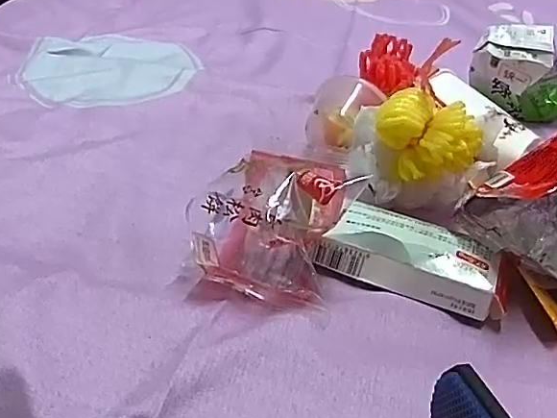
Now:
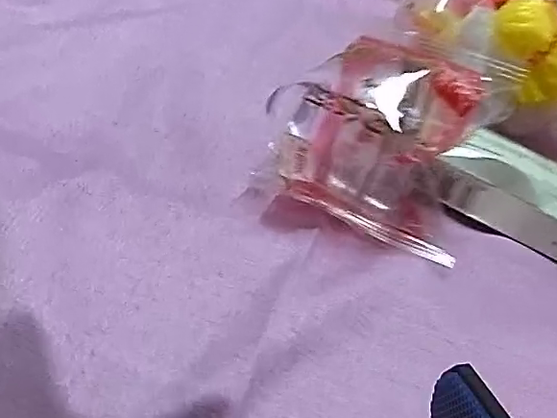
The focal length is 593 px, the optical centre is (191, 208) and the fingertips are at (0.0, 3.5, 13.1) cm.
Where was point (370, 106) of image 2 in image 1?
[248, 206]
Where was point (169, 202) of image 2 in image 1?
[117, 291]
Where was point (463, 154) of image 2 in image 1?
[345, 231]
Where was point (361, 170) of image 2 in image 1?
[267, 254]
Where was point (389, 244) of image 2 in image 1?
[280, 307]
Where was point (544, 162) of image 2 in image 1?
[425, 228]
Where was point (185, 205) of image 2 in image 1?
[129, 292]
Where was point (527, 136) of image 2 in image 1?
[419, 207]
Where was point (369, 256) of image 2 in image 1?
[264, 317]
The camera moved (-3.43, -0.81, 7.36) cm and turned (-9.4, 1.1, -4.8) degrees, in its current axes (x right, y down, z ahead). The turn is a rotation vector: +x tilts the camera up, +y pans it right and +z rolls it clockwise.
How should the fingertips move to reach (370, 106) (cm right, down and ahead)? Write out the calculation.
Match in image 1: (248, 206)
Lens distortion: small
Without the rotation = (248, 206) rotated by (9.4, -1.1, 4.8) degrees = (241, 112)
Disparity in x = 241 - 370 = -129 px
Pixels from centre = 241 - 191 = 50 px
Depth = (focal length × move right - pixels from centre × move ahead) / disparity = (593 × (-3.43) - 50 × 7.36) / (-129) = (-2033.99 - 368) / (-129) = -2401.99 / (-129) = 18.6 cm
Right of the camera ≈ 5.9 cm
Down from the camera ≈ -3.3 cm
From the fingertips = (right, down, depth) - fingertips = (5.9, -3.3, 18.6) - (0.0, 3.5, 13.1) = (5.9, -6.8, 5.5) cm
Between the fingers? no
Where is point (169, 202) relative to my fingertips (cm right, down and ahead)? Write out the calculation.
Match in image 1: (117, 291)
Lens distortion: small
Without the rotation = (117, 291) rotated by (9.4, -1.1, 4.8) degrees = (103, 186)
Disparity in x = 103 - 169 = -66 px
Pixels from centre = 103 - 191 = -88 px
Depth = (focal length × move right - pixels from centre × move ahead) / disparity = (593 × (-3.43) - (-88) × 7.36) / (-66) = (-2033.99 - (-647.68)) / (-66) = -1386.31 / (-66) = 21.0 cm
Right of the camera = (x - centre x) × depth / focal length = (169 - 191) × 21.0 / 593 = -0.8 cm
Down from the camera = (y - centre y) × depth / focal length = (202 - 208) × 21.0 / 593 = -0.2 cm
From the fingertips = (right, down, depth) - fingertips = (-0.8, -0.2, 21.0) - (0.0, 3.5, 13.1) = (-0.8, -3.7, 7.9) cm
Between the fingers? no
